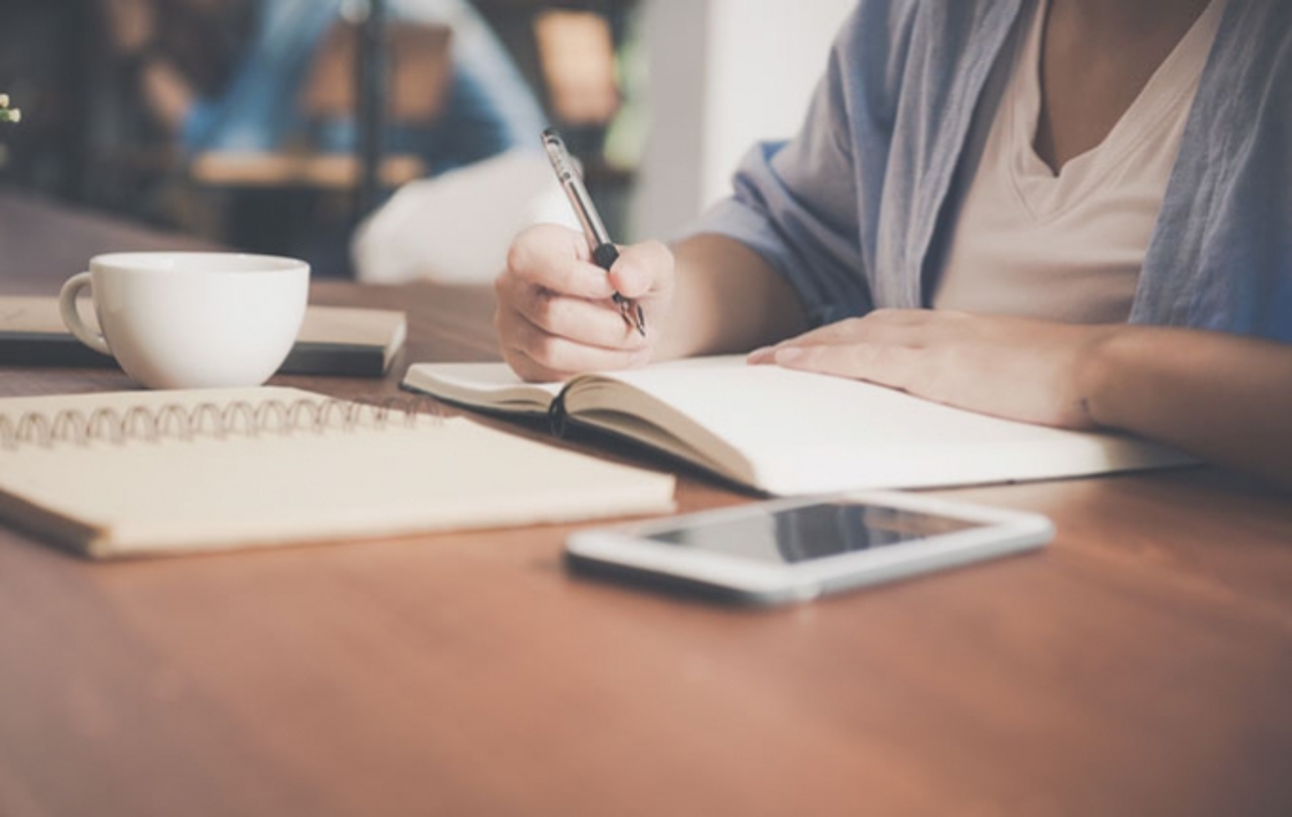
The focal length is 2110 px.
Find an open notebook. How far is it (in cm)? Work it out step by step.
Pixel: (797, 426)
Edges: (403, 380), (1190, 460)
Size in pixels = sqrt((1190 - 403)^2 + (460 - 380)^2) = 791 px
Real size ≈ 29.6 cm
Depth = focal length * real size / size in pixels = 2110 * 29.6 / 791 = 79.0 cm
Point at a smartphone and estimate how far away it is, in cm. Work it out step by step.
Pixel: (806, 546)
Edges: (567, 561), (1053, 531)
Size in pixels = sqrt((1053 - 567)^2 + (561 - 531)^2) = 487 px
Real size ≈ 15.0 cm
Depth = focal length * real size / size in pixels = 2110 * 15.0 / 487 = 65.0 cm
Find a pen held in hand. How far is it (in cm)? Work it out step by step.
Pixel: (589, 223)
Edges: (546, 130), (643, 335)
Size in pixels = sqrt((643 - 546)^2 + (335 - 130)^2) = 227 px
Real size ≈ 10.1 cm
Depth = focal length * real size / size in pixels = 2110 * 10.1 / 227 = 93.9 cm
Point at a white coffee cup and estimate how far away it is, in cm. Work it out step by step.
Pixel: (192, 316)
Edges: (59, 310), (303, 318)
Size in pixels = sqrt((303 - 59)^2 + (318 - 310)^2) = 244 px
Real size ≈ 10.0 cm
Depth = focal length * real size / size in pixels = 2110 * 10.0 / 244 = 86.5 cm
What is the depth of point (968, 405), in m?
0.851
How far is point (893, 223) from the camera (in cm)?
115.9
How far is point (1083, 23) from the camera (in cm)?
109.2
